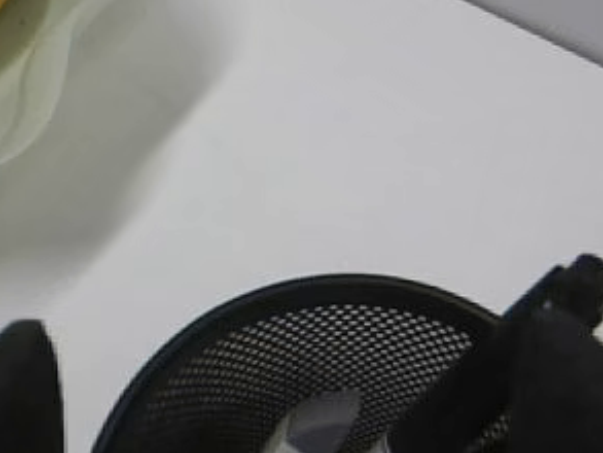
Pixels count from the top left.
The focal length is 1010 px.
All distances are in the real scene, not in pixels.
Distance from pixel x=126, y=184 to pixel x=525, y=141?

11.4 cm

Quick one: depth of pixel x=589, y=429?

9.7 cm

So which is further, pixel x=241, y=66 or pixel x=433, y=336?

Pixel x=241, y=66

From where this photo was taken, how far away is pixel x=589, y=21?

30.1 cm

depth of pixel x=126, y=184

27.8 cm

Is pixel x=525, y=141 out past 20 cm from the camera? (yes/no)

Yes

